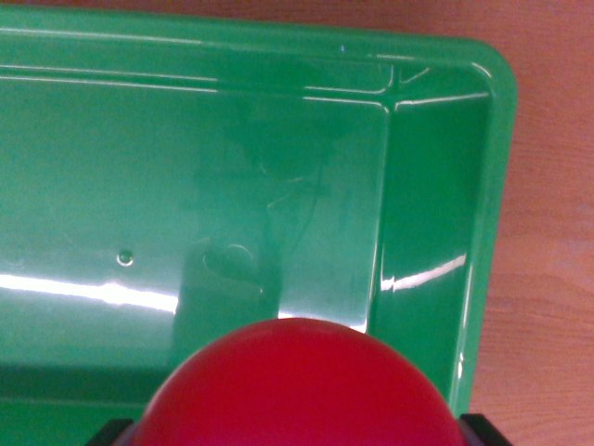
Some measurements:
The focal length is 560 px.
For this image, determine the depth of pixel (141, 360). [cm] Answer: 41.0
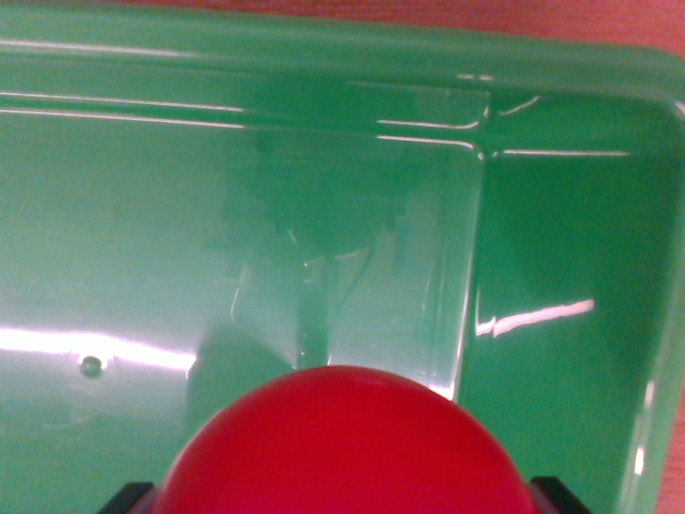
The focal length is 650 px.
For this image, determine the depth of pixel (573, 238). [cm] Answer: 21.4
